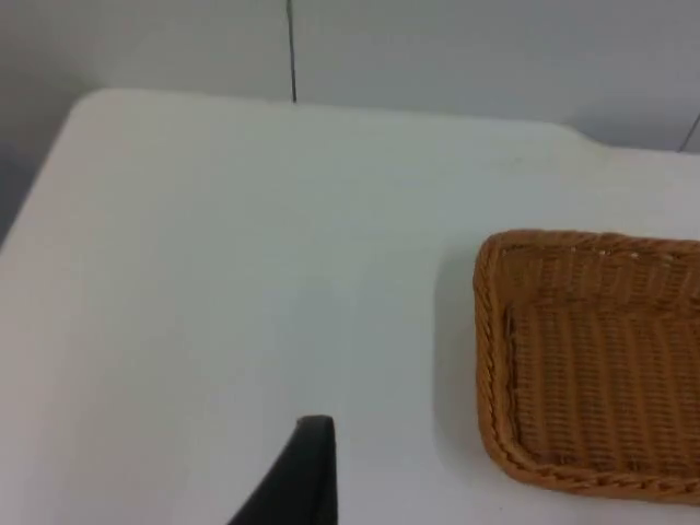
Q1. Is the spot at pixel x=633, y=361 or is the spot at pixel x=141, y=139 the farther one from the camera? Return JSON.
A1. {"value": "spot at pixel x=141, y=139"}

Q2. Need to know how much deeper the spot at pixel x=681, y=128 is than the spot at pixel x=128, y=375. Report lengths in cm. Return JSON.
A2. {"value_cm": 20.0}

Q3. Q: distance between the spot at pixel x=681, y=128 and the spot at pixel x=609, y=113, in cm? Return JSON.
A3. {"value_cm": 7.9}

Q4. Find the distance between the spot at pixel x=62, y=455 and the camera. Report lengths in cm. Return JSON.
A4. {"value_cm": 45.5}

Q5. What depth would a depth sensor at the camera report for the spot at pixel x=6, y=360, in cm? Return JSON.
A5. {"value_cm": 49.8}

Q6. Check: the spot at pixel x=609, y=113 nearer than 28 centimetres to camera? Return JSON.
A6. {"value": false}

